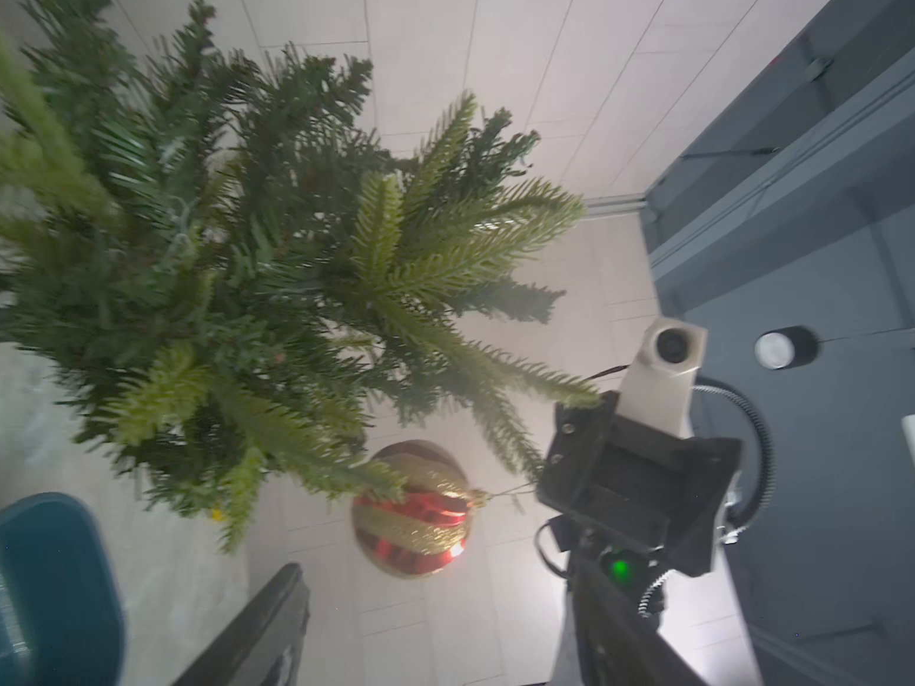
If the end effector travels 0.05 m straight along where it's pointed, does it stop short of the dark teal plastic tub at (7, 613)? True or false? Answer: True
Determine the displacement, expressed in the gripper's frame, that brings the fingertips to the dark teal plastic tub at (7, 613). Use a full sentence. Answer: The TCP reaches the dark teal plastic tub at (7, 613) after a tool-frame translation of 0.303 m to the left, 0.188 m down and 0.104 m forward.
